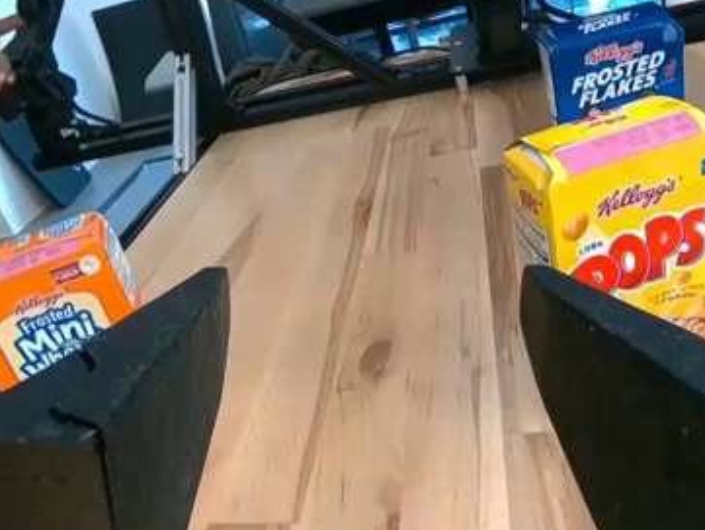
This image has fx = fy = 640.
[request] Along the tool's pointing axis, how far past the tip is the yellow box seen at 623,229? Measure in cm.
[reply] About 12.9 centimetres.
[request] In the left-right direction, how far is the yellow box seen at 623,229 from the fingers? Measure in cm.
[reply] It's 10.6 centimetres to the right.
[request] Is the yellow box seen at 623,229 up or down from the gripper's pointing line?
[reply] You'd move down.
